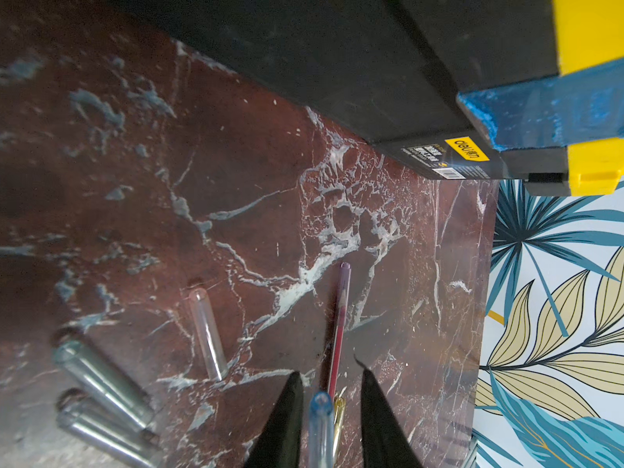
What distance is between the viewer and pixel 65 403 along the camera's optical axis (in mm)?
111

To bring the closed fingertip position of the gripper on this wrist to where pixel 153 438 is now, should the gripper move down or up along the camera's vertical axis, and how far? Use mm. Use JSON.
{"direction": "down", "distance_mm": 42}

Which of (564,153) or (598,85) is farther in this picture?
(564,153)

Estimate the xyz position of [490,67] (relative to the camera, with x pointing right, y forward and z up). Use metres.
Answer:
(0.056, 0.078, 0.049)

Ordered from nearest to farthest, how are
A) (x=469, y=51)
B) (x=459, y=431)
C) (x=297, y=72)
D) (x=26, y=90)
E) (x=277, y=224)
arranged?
(x=469, y=51) → (x=26, y=90) → (x=297, y=72) → (x=277, y=224) → (x=459, y=431)

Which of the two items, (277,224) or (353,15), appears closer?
(353,15)

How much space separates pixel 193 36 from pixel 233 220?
80 mm

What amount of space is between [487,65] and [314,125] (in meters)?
0.120

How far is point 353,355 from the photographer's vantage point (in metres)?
0.239

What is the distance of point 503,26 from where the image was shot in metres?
0.063

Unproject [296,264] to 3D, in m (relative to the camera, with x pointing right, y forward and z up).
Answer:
(-0.010, 0.184, -0.020)

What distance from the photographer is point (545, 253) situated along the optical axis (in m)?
0.536

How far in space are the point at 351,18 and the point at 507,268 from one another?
2.249 feet

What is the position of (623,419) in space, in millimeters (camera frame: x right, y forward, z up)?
(572, 439, -320)

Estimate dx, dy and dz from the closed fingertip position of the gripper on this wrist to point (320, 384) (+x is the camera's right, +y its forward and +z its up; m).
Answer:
(0.000, 0.116, -0.063)

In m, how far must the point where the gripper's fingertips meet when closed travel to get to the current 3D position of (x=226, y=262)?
0.085

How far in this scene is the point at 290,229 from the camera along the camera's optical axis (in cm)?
17.7

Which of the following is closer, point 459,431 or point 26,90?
point 26,90

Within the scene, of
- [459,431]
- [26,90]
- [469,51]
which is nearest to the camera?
[469,51]

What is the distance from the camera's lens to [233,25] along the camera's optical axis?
102mm

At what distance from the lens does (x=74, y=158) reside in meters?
0.106

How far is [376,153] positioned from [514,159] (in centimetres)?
10.6

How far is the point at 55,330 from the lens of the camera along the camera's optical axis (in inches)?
4.21

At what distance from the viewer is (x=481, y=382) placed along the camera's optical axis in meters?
0.613

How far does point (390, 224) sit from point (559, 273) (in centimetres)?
51.9

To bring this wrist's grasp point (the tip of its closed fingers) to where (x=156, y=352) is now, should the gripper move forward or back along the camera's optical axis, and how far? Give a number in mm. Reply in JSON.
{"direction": "forward", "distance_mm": 35}

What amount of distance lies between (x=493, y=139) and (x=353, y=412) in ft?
0.791
